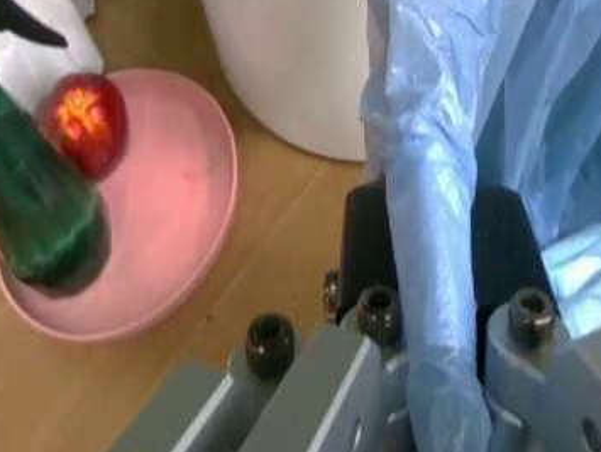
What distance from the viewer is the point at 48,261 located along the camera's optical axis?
0.472 meters

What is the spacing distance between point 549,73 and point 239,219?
14.78 inches

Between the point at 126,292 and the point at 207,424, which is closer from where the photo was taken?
the point at 207,424

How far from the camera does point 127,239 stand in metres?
0.523

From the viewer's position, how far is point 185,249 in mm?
512

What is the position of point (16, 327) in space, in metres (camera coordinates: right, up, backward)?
(-0.235, -0.062, -0.504)

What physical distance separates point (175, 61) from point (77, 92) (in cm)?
13.2

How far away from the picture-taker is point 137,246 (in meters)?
0.520

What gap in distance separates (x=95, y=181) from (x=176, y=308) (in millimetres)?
123

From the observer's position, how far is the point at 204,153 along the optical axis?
544 millimetres

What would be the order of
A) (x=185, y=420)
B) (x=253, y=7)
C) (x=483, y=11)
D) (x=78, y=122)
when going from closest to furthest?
(x=185, y=420) < (x=483, y=11) < (x=253, y=7) < (x=78, y=122)

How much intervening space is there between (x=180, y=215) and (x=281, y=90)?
0.128 m

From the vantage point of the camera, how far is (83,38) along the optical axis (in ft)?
1.778

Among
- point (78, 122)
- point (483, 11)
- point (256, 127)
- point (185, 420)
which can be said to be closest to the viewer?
point (185, 420)

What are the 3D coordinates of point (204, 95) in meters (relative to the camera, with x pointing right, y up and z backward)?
(-0.091, 0.095, -0.543)

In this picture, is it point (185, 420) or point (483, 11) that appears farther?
point (483, 11)

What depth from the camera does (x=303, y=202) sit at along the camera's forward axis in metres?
0.523

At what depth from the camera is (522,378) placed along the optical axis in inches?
3.41

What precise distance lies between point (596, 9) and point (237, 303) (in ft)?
1.223

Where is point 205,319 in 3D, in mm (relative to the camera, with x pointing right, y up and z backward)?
(-78, -58, -490)

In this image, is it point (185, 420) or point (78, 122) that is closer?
point (185, 420)

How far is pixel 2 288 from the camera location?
520 millimetres

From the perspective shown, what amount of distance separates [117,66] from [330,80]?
0.267 meters
